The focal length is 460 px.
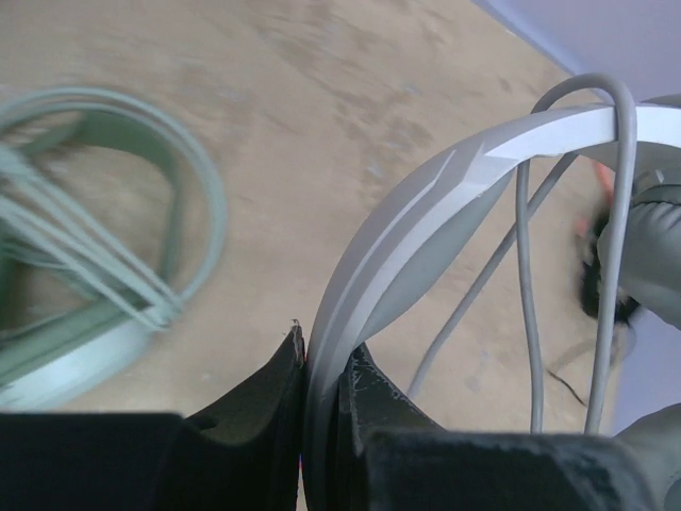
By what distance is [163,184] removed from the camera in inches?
15.21

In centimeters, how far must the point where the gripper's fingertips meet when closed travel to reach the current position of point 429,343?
41.6

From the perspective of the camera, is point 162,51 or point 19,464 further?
point 162,51

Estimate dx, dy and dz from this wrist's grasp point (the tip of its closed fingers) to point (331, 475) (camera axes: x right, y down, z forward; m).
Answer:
(0.001, 0.025, -0.043)

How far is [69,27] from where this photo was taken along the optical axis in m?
0.35

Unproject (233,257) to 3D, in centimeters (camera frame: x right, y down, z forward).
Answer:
(-9.7, 0.1, 41.9)

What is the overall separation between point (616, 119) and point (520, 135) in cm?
2.4

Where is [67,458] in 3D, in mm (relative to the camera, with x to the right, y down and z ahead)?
(-19, 14, 33)

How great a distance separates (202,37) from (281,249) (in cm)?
19.7

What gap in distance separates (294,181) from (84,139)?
177mm

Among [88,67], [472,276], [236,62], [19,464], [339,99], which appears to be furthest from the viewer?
[472,276]

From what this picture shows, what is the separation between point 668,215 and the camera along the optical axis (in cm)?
12.1

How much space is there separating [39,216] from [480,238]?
0.46m

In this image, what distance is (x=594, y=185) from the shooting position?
69.7 cm

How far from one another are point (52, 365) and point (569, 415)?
70.0cm

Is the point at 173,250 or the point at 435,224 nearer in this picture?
the point at 435,224

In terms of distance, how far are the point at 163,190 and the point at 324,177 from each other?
0.15 metres

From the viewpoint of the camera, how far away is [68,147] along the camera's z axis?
0.35 metres

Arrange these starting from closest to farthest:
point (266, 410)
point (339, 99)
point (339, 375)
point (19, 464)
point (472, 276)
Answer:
1. point (19, 464)
2. point (266, 410)
3. point (339, 375)
4. point (339, 99)
5. point (472, 276)

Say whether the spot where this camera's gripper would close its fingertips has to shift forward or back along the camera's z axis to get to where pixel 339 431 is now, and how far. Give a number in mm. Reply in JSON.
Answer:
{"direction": "back", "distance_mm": 63}

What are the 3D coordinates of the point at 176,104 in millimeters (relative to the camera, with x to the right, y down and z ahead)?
(-138, -126, 388)

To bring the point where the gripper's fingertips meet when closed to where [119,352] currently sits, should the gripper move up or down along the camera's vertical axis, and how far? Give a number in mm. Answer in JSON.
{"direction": "down", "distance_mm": 35}

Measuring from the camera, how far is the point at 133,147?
14.21 inches

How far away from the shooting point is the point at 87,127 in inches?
13.13

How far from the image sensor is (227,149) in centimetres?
41.1

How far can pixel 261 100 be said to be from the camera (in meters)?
0.42
